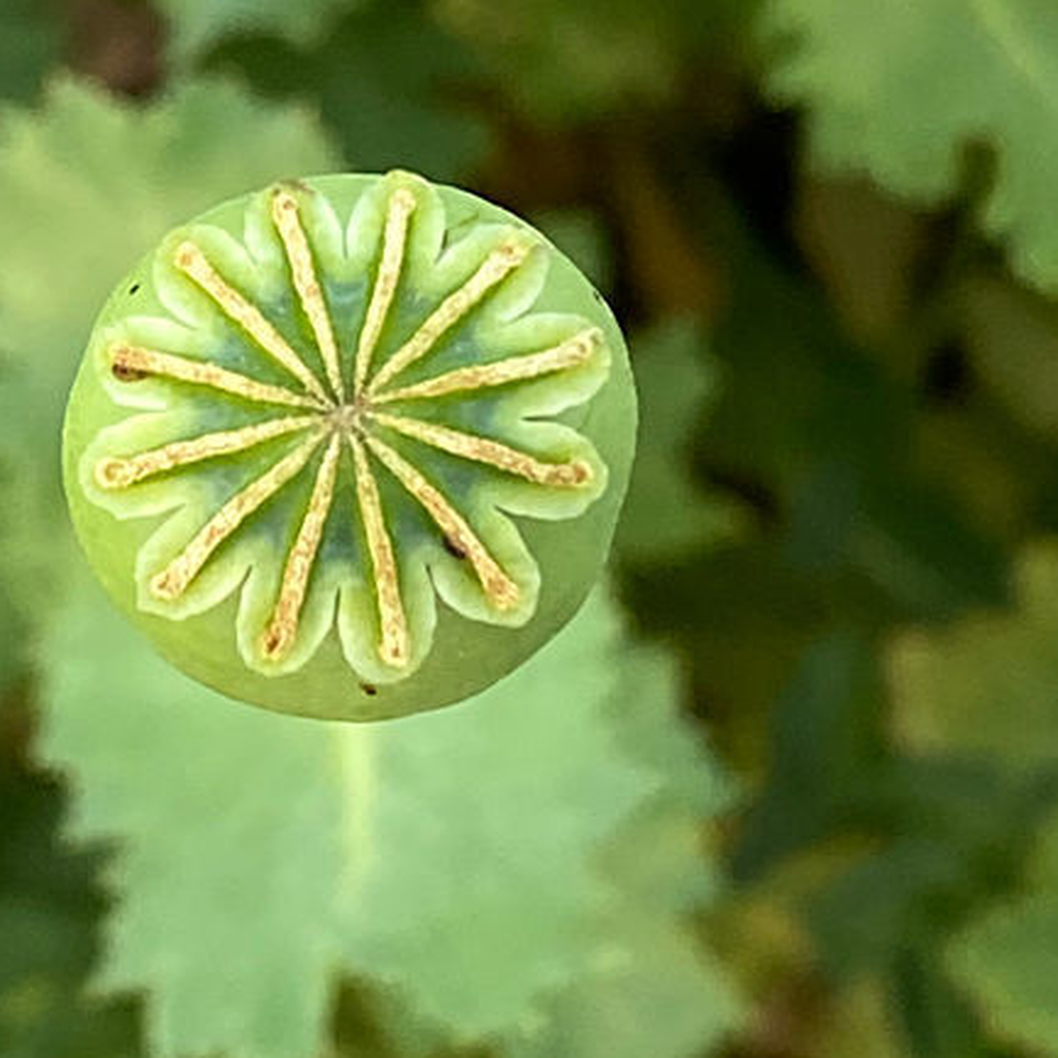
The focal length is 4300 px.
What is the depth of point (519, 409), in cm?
30.1
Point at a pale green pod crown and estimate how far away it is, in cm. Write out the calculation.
Position in the image: (348, 445)
Edges: (72, 514), (629, 377)
Size in pixels = sqrt((629 - 72)**2 + (514 - 377)**2) = 574 px
Real size ~ 4.0 cm
Distance = focal length * real size / size in pixels = 4300 * 4.0 / 574 = 30.0 cm
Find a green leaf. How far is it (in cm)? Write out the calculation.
Position in the image: (343, 841)
Edges: (74, 824), (607, 849)
Size in pixels = sqrt((607 - 74)**2 + (849 - 824)**2) = 534 px
Real size ~ 4.9 cm
Distance = focal length * real size / size in pixels = 4300 * 4.9 / 534 = 39.5 cm
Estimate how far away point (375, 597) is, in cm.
29.9
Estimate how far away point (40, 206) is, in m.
0.446
